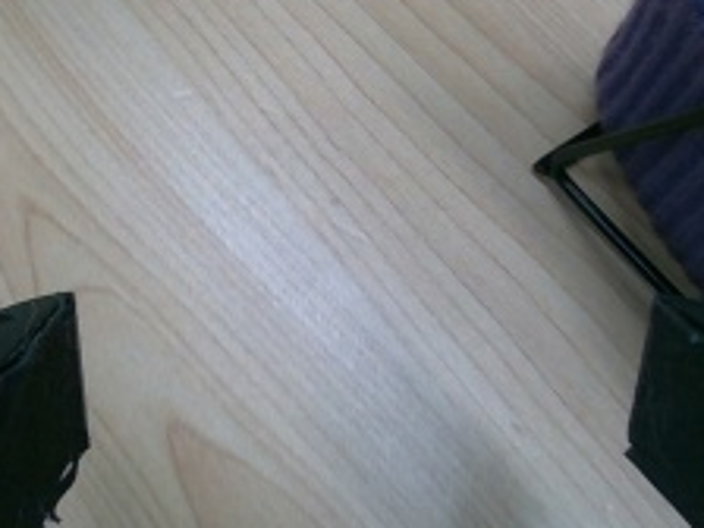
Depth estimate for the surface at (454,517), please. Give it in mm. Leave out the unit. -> 146
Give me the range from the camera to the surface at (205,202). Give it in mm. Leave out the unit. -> 177
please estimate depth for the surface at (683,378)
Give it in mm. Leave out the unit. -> 83
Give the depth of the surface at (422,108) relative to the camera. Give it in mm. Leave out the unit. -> 189
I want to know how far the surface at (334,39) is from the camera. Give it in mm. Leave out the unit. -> 199
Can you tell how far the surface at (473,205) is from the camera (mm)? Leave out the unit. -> 177
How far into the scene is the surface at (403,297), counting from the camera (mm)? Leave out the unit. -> 167
